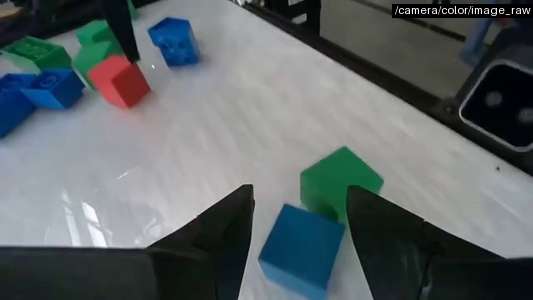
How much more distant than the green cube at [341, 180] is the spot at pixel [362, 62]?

5 inches

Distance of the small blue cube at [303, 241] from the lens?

5 inches

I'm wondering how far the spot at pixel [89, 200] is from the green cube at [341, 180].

7 inches

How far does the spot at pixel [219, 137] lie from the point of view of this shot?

8 inches

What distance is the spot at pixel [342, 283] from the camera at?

5 inches

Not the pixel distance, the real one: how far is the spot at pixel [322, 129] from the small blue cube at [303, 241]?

4 inches

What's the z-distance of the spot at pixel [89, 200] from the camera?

7 inches

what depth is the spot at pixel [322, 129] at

8 inches

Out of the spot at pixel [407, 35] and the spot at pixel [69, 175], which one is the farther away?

the spot at pixel [407, 35]

